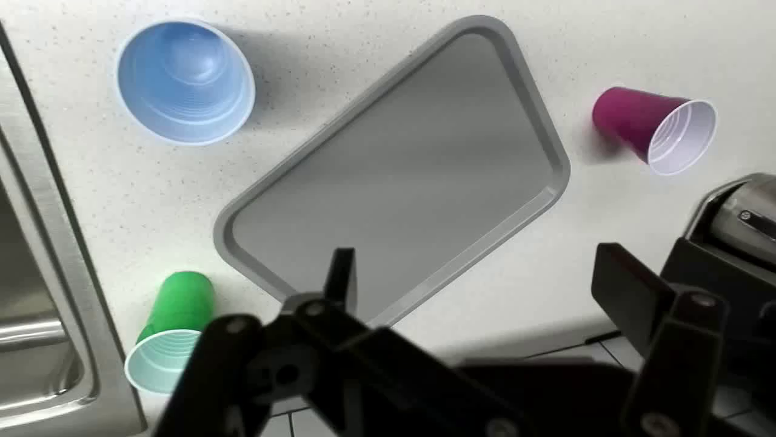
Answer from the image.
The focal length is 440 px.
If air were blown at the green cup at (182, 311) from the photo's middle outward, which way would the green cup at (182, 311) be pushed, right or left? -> Left.
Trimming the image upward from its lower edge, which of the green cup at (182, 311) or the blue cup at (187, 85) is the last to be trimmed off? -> The blue cup.
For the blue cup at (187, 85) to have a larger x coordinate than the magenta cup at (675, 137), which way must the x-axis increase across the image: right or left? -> Left.
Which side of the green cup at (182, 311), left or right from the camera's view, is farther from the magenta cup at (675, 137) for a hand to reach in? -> Left.
